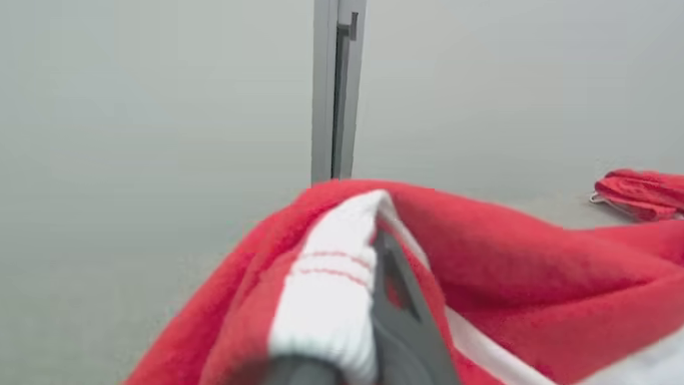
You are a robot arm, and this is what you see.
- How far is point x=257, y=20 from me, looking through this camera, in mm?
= 588
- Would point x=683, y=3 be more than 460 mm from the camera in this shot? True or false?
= True
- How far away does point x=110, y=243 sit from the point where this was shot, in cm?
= 66.2
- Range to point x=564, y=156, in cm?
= 83.8
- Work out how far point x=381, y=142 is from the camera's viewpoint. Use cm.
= 72.1
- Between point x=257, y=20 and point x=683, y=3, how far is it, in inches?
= 26.5
